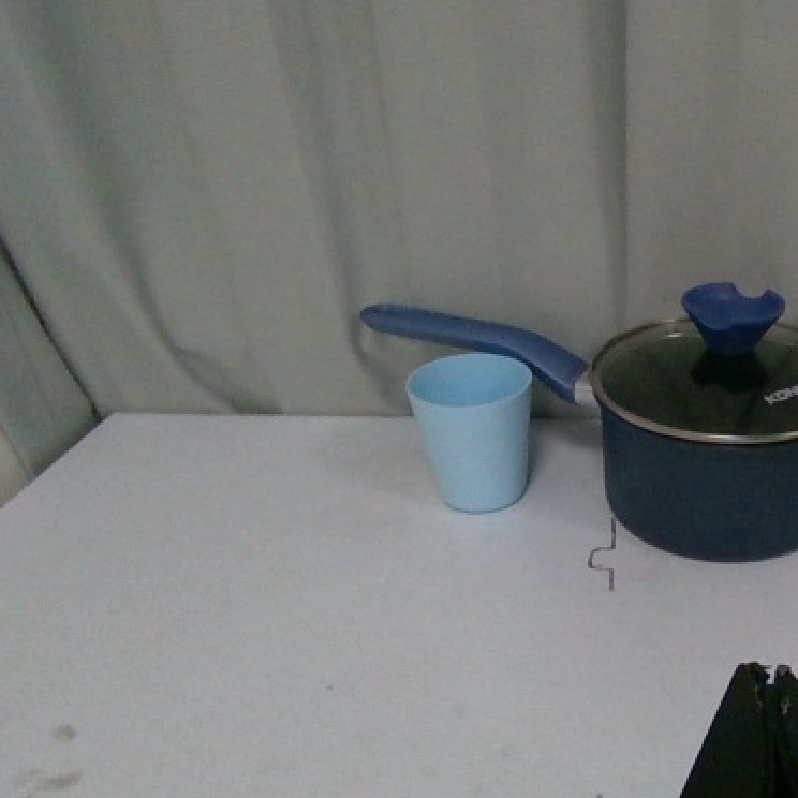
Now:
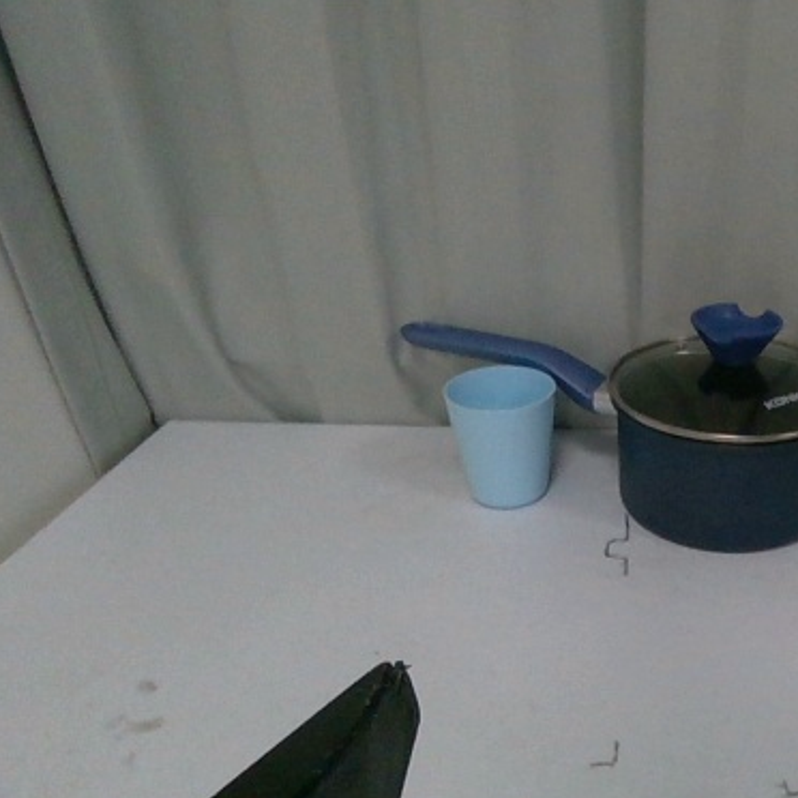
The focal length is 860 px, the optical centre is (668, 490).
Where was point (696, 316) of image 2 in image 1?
[687, 298]
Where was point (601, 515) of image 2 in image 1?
[585, 519]
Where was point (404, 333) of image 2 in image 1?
[364, 317]
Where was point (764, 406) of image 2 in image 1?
[765, 400]
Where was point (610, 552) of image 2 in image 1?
[594, 563]
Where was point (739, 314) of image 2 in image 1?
[735, 295]
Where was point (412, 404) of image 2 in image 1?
[377, 393]
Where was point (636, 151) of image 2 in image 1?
[618, 110]
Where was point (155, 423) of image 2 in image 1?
[97, 417]
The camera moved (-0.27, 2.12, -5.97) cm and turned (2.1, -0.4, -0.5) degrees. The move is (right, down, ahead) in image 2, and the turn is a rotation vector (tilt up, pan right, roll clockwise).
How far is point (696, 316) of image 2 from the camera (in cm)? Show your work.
In image 1: (687, 298)
Lens distortion: small
Without the rotation = (687, 298) rotated by (-2.1, 0.4, 0.5) degrees = (694, 331)
Parallax in y = 331 - 316 = 15 px
Pixels from centre = 331 - 490 = -159 px
Depth = (focal length * move down - pixels from centre * move ahead) / parallax = (860 * 2.12 - (-159) * (-5.97)) / 15 = (1823.2 - 949.23) / 15 = 873.97 / 15 = 58.3 cm
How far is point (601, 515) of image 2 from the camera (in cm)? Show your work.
In image 1: (585, 519)
Lens distortion: small
Without the rotation = (585, 519) rotated by (-2.1, 0.4, 0.5) degrees = (591, 550)
Parallax in y = 550 - 515 = 35 px
Pixels from centre = 550 - 490 = 60 px
Depth = (focal length * move down - pixels from centre * move ahead) / parallax = (860 * 2.12 - 60 * (-5.97)) / 35 = (1823.2 - (-358.2)) / 35 = 2181.4 / 35 = 62.3 cm
